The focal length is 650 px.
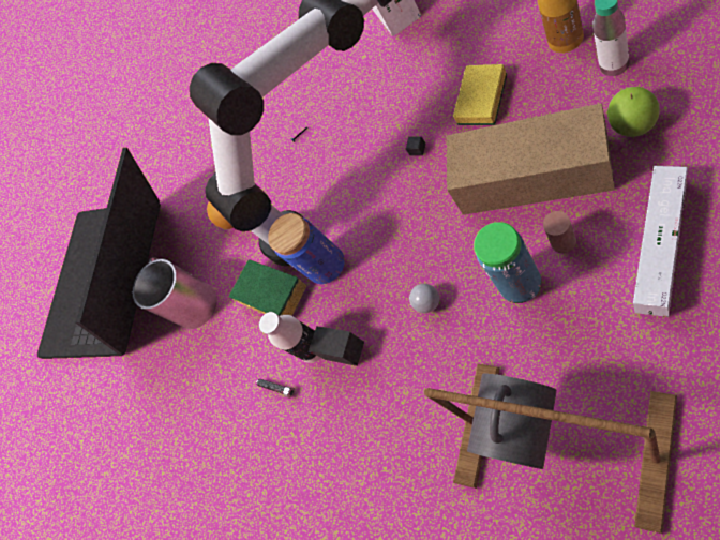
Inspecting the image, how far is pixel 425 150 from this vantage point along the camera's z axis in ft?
3.52

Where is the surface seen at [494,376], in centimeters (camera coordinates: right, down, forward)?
(15.2, 12.1, 73.1)

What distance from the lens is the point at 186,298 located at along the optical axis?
107.0cm

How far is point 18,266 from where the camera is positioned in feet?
4.58

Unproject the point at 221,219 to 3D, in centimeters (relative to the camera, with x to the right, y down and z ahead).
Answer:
(-23.7, -8.7, 113.5)

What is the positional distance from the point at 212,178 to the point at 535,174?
1.530 feet

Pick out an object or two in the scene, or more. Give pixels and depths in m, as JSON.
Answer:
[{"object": "laptop", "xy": [106, 273], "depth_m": 1.070}, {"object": "cylinder", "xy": [559, 231], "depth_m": 0.853}, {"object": "mug", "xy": [182, 299], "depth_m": 1.064}, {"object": "bottle", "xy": [611, 38], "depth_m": 0.904}]

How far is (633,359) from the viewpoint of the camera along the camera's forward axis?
0.81m

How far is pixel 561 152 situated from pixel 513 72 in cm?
24.8

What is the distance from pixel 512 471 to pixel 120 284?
71.2cm

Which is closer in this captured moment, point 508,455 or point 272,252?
point 508,455

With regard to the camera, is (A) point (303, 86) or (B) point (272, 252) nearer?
(B) point (272, 252)

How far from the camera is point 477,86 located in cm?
104.3

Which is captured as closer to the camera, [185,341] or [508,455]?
[508,455]

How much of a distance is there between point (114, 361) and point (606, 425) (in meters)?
0.88

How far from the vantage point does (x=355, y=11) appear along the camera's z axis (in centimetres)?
95.5

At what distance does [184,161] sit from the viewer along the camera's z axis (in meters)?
1.31

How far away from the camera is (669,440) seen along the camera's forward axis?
2.455 feet
